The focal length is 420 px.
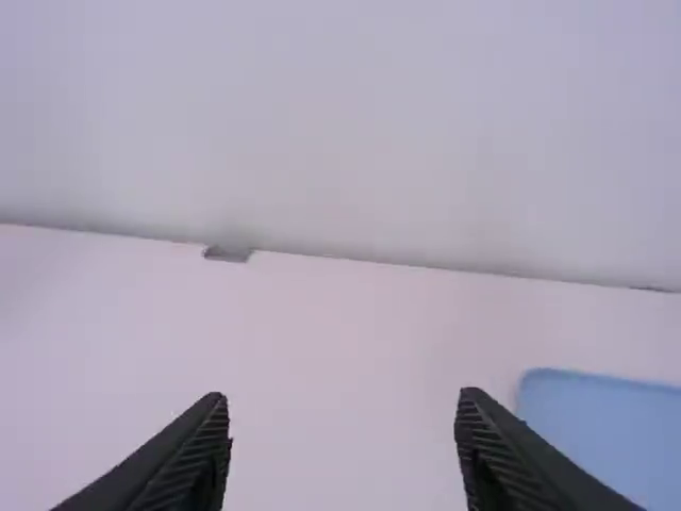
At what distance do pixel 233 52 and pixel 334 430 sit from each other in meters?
0.415

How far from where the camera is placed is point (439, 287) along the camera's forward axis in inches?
21.15

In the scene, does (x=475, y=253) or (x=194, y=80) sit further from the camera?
(x=475, y=253)

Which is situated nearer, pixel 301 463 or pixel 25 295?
pixel 301 463

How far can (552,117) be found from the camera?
45.0 cm

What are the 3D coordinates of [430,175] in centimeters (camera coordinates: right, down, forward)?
(10.9, -10.5, 51.5)

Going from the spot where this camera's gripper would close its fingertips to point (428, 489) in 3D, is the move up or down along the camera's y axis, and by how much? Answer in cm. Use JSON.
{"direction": "down", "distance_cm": 15.3}

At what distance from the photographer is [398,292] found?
53.0 cm

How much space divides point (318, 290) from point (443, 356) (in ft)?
0.569

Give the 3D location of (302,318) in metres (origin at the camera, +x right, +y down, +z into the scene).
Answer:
(-0.046, 0.068, 0.489)

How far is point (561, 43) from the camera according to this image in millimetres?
409

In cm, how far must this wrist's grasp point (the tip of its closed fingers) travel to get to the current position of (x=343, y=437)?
30.6

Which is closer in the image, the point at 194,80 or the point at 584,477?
the point at 584,477

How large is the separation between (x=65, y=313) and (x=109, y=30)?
0.331 m

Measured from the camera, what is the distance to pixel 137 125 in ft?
1.761

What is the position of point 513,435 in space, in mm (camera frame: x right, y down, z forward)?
(29, 29, 69)

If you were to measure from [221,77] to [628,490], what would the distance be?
22.36 inches

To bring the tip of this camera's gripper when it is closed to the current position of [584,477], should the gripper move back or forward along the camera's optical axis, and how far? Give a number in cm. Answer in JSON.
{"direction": "back", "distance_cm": 3.8}

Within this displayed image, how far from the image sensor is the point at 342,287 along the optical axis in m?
0.534

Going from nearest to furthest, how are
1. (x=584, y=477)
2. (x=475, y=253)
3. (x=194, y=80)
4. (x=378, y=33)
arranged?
(x=584, y=477) < (x=378, y=33) < (x=194, y=80) < (x=475, y=253)

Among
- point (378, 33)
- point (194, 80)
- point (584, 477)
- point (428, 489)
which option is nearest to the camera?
point (584, 477)

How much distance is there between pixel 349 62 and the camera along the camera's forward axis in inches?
17.90

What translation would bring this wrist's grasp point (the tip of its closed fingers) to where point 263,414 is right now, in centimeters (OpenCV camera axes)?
(-7.4, 11.0, 29.5)

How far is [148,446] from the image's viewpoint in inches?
2.66

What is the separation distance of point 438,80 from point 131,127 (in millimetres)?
391

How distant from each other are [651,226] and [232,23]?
544mm

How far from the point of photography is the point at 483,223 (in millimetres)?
541
